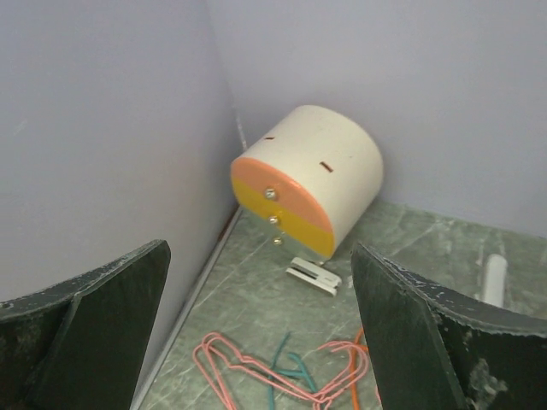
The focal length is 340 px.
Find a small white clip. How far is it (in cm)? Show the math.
Location: (302, 269)
Endpoints: (291, 263), (336, 286)
Size in the image = √((336 − 291)² + (286 − 263)²) = 51 px
Actual size ≈ 9.9 cm
Distance from the camera = focal length × actual size ÷ size in the image = 340 × 9.9 ÷ 51 = 66.0 cm
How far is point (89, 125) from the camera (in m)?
0.39
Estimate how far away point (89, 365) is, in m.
0.09
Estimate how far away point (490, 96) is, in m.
0.49
